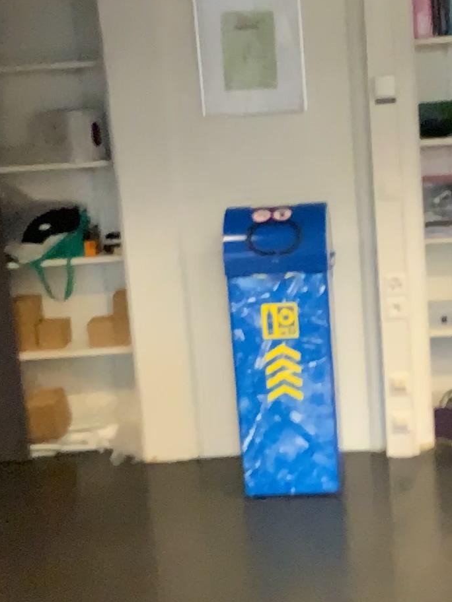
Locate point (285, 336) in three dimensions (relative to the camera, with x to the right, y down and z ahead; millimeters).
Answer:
(215, 129, 3843)

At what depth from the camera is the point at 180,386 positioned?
14.6 ft

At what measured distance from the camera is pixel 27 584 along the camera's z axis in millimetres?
3419

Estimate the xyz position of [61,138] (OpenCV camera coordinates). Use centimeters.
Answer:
(-70, -69, 459)

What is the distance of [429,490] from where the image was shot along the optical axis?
155 inches

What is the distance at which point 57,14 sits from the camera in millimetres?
4533

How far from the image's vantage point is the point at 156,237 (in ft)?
14.2

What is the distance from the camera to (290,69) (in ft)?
13.6

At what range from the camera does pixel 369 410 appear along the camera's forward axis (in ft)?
14.0

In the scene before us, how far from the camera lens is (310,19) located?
4097 millimetres

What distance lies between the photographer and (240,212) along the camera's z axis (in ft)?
12.8

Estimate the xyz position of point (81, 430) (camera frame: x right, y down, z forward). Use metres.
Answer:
(-0.64, 0.58, 4.82)
